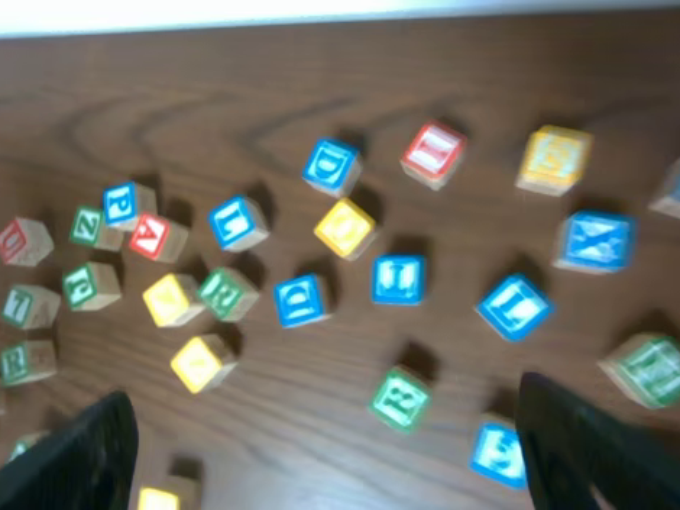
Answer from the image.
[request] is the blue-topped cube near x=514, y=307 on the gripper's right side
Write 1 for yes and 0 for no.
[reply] 1
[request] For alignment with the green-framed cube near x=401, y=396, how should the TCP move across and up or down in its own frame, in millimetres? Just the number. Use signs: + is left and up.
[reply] [-56, -139]
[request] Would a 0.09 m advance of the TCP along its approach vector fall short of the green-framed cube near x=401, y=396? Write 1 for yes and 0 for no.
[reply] 1
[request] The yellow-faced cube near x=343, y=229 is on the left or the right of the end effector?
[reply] right
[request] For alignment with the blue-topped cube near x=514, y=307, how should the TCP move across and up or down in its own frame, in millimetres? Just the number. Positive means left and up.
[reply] [-121, -80]
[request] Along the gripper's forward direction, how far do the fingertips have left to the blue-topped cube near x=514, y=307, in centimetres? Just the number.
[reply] 17.2
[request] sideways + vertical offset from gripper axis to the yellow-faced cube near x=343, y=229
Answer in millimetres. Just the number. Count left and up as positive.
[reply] [-20, -52]
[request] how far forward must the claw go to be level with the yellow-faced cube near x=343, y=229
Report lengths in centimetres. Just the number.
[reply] 22.6
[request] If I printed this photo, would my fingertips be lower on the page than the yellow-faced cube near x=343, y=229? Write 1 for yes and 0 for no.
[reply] 1
